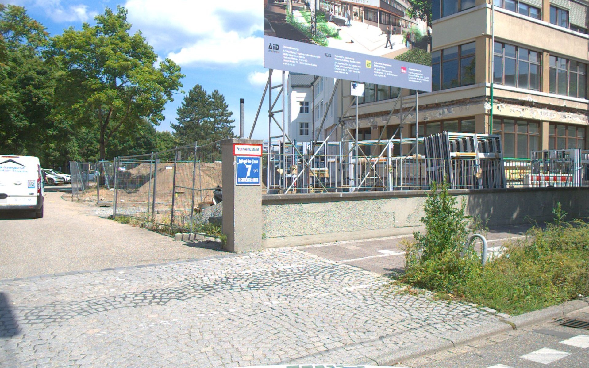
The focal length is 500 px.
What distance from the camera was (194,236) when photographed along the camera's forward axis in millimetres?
10532

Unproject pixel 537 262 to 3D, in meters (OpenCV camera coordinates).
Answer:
(3.35, 1.09, 6.94)

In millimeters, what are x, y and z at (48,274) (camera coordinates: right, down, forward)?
(-3631, 1297, 7174)

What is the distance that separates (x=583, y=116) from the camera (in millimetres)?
34006

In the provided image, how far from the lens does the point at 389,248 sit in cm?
961

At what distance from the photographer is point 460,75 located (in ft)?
96.6

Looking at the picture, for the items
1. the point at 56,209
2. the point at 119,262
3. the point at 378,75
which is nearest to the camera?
the point at 119,262

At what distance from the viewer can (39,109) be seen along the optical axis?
42840mm

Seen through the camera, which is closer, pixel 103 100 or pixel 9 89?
pixel 103 100

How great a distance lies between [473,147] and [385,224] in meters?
5.48

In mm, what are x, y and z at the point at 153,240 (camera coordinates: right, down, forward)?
(-3129, 1220, 10619)

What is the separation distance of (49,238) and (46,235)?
2.58 feet

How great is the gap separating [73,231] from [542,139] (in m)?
28.4

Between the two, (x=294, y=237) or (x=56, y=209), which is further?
(x=56, y=209)

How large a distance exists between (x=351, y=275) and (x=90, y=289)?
3.59m

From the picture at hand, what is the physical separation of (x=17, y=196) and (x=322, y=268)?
39.5ft

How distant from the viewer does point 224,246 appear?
9.22 metres

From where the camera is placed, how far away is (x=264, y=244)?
30.3 ft

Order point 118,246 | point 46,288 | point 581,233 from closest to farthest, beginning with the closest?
point 46,288 < point 581,233 < point 118,246

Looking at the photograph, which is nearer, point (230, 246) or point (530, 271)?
point (530, 271)

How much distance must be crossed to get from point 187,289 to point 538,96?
29935 mm

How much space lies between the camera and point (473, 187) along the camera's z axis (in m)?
12.7

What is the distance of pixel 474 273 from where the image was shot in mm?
6512
